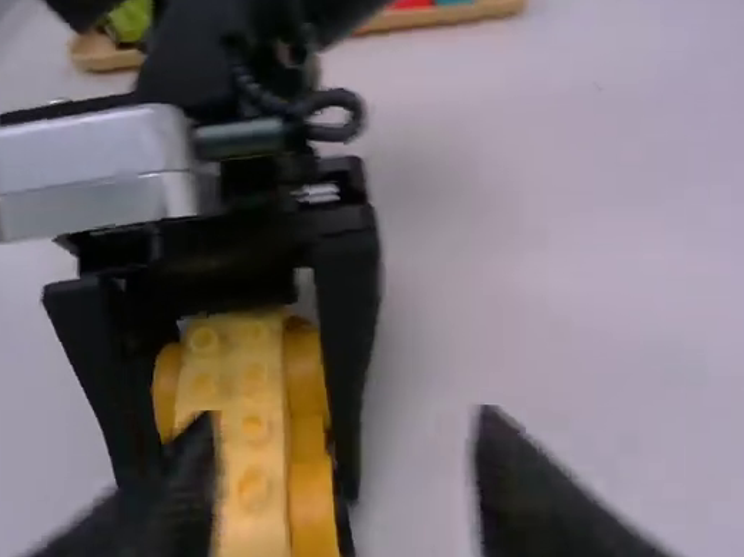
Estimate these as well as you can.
Looking down the gripper's axis, the fingertips are behind the yellow assembly located at [251, 443] by 42 millimeters.
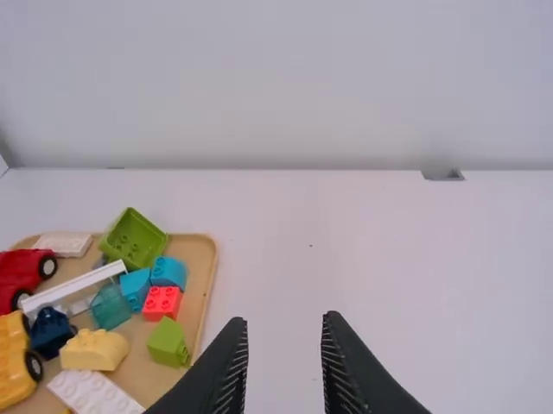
Looking down the gripper's axis, the fingertips are behind the yellow curved block located at [93, 349] by 143 millimeters.
